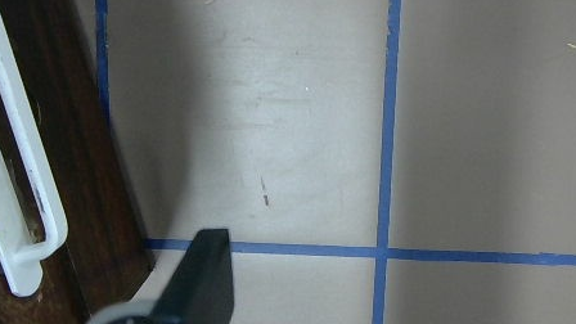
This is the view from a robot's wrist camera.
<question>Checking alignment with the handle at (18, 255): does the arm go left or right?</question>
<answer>left</answer>
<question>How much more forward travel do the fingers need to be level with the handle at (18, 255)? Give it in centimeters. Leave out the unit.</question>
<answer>15.9</answer>
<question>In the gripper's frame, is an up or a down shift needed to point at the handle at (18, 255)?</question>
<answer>down</answer>
